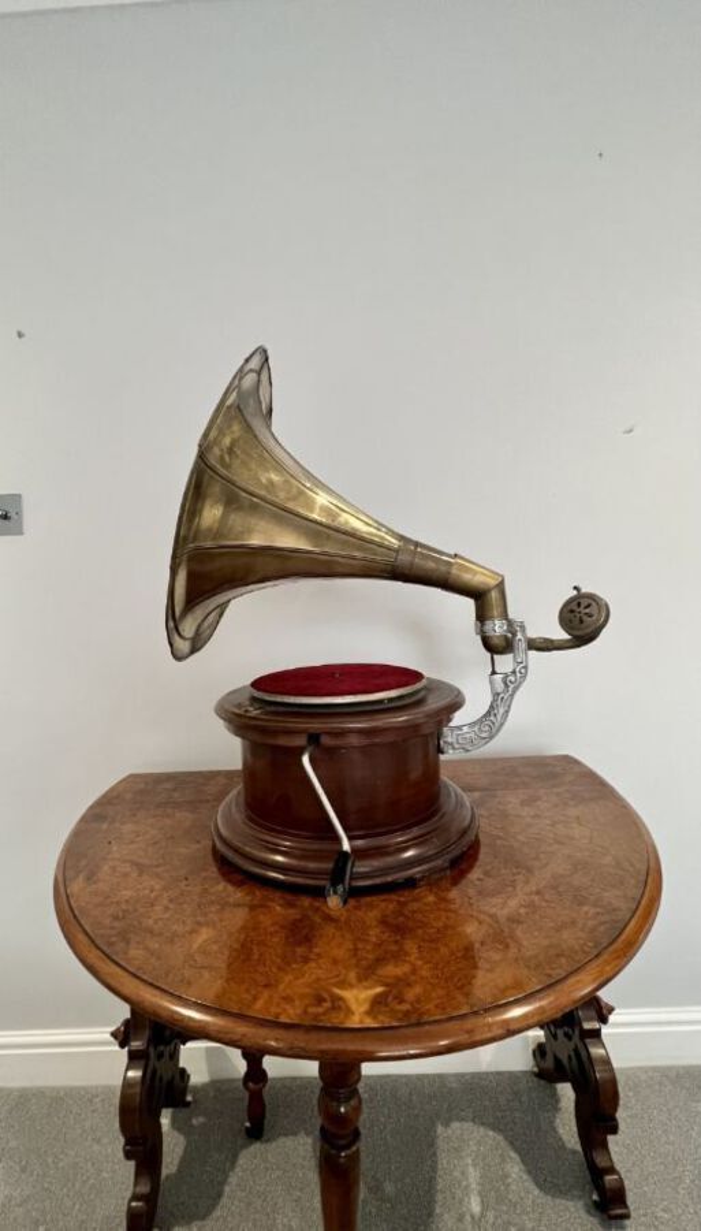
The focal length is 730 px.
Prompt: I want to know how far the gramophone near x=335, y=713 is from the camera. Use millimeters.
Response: About 978 millimeters.

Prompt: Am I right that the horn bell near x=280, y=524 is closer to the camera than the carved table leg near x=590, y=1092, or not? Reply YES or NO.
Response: YES.

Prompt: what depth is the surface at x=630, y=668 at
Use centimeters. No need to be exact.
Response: About 153 centimeters.

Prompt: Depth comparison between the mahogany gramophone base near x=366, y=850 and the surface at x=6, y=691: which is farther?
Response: The surface at x=6, y=691.

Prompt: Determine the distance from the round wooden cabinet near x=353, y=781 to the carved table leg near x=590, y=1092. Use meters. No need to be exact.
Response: About 0.80 meters.

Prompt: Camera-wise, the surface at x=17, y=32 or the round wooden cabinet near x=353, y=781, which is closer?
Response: The round wooden cabinet near x=353, y=781.

